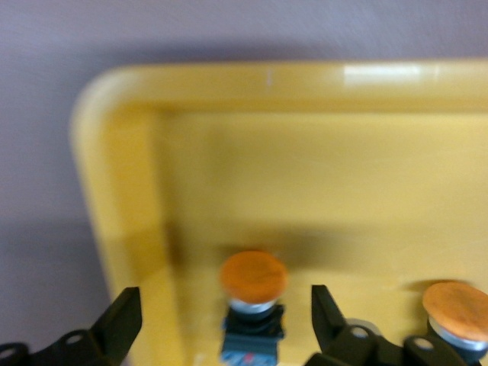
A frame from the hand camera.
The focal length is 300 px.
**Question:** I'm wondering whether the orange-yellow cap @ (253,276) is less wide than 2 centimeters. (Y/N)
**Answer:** N

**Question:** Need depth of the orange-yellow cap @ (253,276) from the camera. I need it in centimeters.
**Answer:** Depth: 17 centimeters.

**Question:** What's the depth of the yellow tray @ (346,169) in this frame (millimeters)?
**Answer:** About 155 millimeters from the camera.

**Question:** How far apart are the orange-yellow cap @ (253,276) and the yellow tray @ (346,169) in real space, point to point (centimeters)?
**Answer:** That's roughly 8 centimeters.

